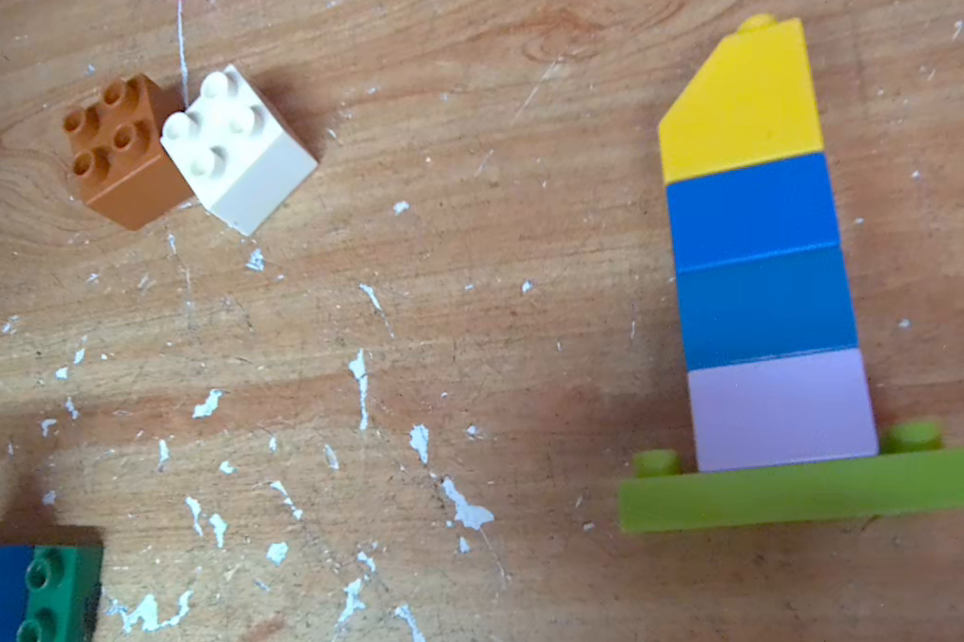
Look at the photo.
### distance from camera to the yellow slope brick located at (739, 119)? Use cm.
Approx. 13.6 centimeters

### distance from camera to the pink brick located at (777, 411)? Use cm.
Approx. 12.3 centimeters

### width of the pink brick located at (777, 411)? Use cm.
Approx. 1.9 centimeters

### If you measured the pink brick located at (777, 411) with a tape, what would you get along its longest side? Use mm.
Approx. 32 millimeters

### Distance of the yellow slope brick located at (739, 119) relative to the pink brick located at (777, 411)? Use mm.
Approx. 59 millimeters

